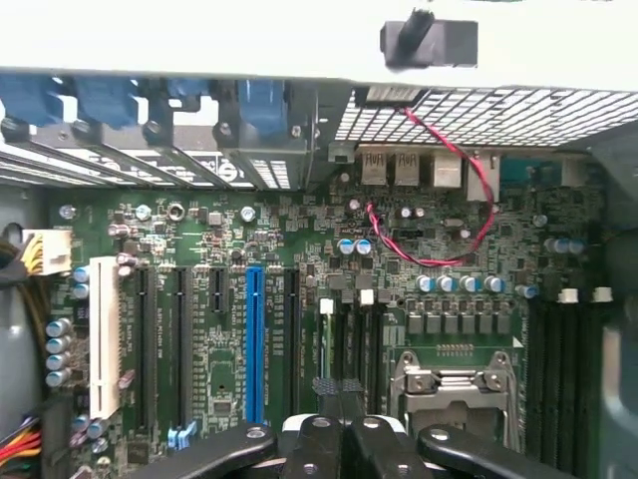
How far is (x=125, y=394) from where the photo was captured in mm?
223

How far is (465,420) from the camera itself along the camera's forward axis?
0.755ft

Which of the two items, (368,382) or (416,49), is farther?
(368,382)

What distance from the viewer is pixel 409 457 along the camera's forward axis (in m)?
0.081

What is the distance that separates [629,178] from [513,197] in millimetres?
62

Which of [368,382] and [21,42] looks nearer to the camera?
[21,42]

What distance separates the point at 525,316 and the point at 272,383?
15.5cm

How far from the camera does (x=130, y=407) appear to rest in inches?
8.80

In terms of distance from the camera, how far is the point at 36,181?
0.192 m

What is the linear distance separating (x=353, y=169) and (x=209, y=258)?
9.6 cm

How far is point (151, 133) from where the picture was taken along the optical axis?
11.4 cm

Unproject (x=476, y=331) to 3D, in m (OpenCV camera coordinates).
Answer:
(0.093, 0.052, 0.231)

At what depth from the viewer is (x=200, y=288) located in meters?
0.224

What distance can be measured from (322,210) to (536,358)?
154 millimetres

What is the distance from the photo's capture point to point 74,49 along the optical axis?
72 mm

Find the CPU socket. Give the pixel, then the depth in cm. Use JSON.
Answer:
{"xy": [454, 394], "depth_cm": 22.4}

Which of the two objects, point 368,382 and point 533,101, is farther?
point 368,382

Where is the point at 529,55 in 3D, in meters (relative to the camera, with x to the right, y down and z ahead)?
(0.042, -0.037, 0.077)
